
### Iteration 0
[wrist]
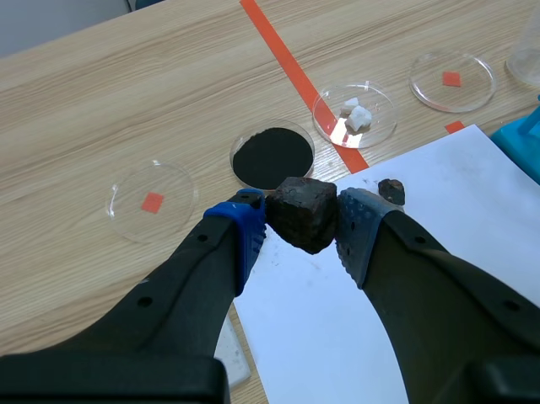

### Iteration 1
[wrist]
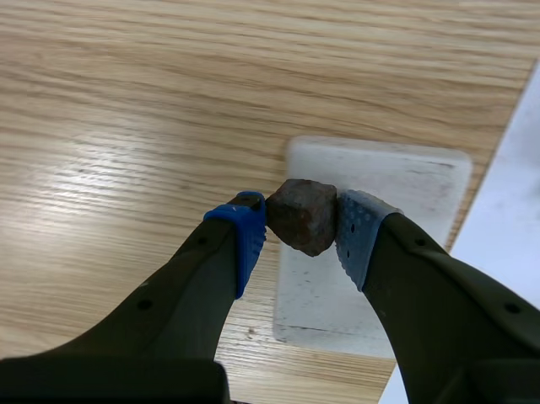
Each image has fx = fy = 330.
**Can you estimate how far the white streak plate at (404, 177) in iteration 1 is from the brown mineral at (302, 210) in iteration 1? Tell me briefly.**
About 1.5 in apart.

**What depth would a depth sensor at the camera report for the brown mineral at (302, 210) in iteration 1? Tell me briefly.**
Looks like 4.9 in.

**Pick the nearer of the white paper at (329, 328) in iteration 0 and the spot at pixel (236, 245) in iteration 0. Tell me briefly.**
The closer one is the spot at pixel (236, 245) in iteration 0.

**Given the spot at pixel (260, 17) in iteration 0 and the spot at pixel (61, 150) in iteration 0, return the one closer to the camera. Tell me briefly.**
The spot at pixel (61, 150) in iteration 0 is nearer.

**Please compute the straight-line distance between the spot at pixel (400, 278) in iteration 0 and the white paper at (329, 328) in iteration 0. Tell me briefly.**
7.3 in

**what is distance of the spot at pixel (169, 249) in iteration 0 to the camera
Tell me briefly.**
I'd estimate 12.3 in.

